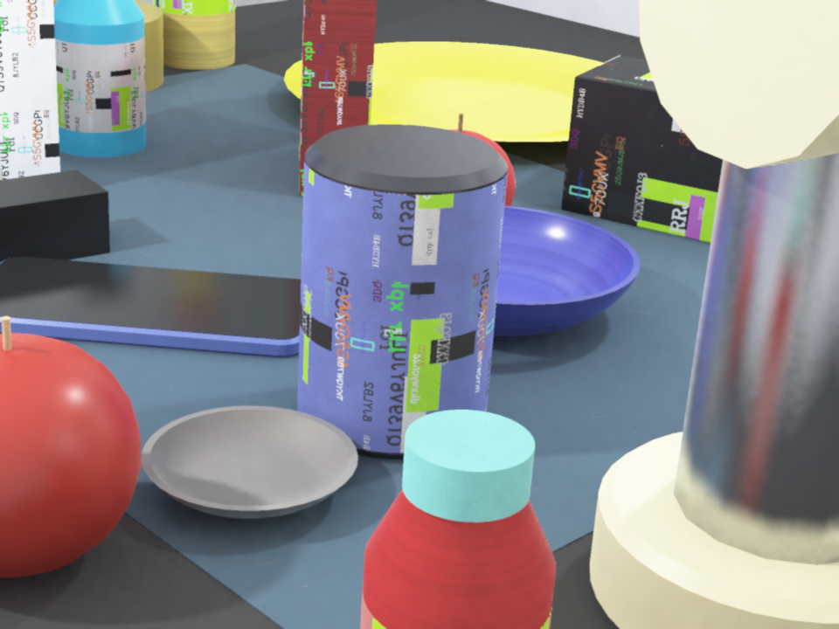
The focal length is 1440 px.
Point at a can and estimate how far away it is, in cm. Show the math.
Location: (398, 279)
Endpoints: (397, 459), (407, 124)
Size in the image = √((407 − 397)² + (459 − 124)²) = 335 px
Physical size ≈ 12.7 cm
Distance from the camera = focal length × physical size / size in the image = 1440 × 12.7 / 335 = 54.6 cm
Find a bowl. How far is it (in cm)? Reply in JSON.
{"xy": [249, 460], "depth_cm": 51.9}
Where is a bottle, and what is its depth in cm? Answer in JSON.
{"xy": [461, 532], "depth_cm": 32.4}
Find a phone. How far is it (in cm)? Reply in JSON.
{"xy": [151, 306], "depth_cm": 63.1}
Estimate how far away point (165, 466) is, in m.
0.504
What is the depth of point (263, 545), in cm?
47.5
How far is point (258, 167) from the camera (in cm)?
85.1
